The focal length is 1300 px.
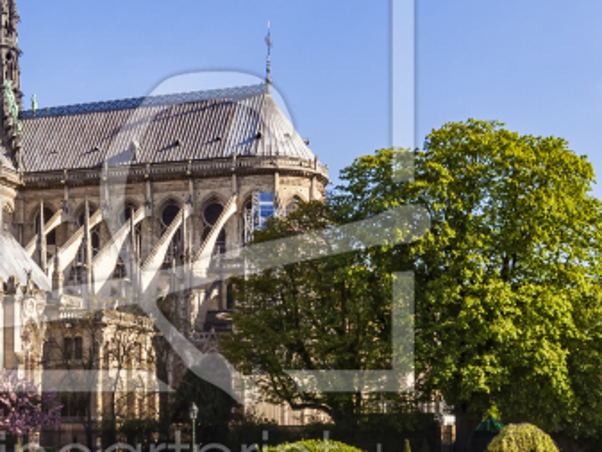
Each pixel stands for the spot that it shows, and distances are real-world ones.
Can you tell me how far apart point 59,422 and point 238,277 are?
7.03 meters

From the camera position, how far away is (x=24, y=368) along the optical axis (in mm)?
38512

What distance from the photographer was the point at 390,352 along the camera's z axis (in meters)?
30.9

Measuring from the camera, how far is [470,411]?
3099 centimetres

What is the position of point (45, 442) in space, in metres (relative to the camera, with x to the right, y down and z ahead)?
(-7.23, 6.10, 36.19)

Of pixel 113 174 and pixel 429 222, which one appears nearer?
pixel 429 222

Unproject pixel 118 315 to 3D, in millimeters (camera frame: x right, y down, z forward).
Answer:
(-5818, 2839, 40882)

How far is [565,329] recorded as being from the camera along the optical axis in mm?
30150

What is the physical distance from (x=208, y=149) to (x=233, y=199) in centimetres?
328

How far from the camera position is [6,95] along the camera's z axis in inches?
2297

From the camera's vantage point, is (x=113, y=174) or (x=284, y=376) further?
(x=113, y=174)

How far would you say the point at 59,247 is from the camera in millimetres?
52740

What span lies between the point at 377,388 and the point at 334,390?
3.34 feet

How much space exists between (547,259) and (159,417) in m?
12.7

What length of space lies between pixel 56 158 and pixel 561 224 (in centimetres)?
3071

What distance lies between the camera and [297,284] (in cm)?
3288

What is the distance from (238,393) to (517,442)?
34.8 feet

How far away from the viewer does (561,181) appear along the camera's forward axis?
1244 inches

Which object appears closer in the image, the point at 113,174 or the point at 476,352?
the point at 476,352

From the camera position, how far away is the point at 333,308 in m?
31.9

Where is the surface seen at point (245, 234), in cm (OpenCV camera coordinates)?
(-222, 35, 5052)
